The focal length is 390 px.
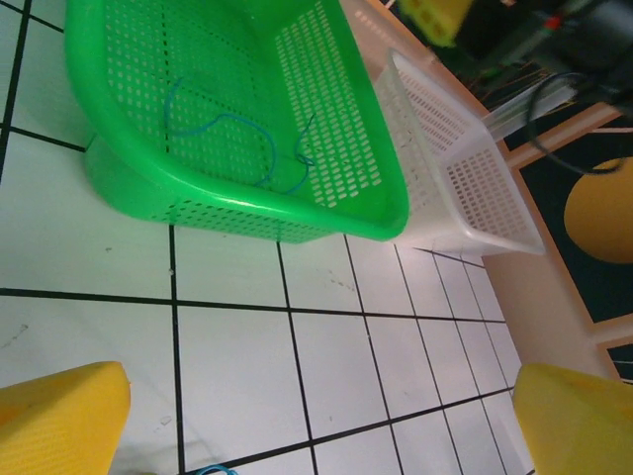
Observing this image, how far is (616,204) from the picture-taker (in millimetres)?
643

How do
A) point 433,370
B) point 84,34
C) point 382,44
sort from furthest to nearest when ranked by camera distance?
point 382,44 → point 433,370 → point 84,34

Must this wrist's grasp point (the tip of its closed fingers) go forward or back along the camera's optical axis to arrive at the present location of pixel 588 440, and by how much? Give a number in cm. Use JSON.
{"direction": "back", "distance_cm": 2.3}

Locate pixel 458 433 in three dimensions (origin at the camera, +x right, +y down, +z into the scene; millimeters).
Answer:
(156, 210, 421)

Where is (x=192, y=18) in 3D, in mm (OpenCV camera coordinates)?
(-123, -223, 391)

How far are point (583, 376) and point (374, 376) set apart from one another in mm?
297

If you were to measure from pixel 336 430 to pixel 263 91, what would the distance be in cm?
33.9

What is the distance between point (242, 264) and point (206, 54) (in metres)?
0.219

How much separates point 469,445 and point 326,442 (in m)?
0.222

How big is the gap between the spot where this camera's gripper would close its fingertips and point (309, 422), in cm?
22.0

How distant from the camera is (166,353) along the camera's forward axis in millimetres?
236

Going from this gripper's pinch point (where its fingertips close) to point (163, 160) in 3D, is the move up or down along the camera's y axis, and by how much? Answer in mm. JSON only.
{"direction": "up", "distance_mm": 69}

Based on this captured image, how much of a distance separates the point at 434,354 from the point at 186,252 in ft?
1.039

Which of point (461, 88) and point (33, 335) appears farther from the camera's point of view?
point (461, 88)

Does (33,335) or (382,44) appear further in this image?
(382,44)

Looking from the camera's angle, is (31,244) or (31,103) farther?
(31,103)

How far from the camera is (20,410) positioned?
0.226ft

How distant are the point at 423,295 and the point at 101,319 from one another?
1.253ft

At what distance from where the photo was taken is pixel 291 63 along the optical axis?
1.447ft

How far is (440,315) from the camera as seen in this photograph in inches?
20.02

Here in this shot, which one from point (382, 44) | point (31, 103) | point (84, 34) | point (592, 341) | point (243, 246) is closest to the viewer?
point (84, 34)

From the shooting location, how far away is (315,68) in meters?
0.421

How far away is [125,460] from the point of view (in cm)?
19.8

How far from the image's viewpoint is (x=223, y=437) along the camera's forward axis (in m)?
0.239

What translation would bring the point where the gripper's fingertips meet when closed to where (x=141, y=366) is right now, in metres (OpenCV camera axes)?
(-0.100, 0.039, 0.129)

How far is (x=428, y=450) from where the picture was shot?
37.3 cm

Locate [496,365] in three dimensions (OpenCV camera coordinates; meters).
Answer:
(0.263, 0.182, 0.563)
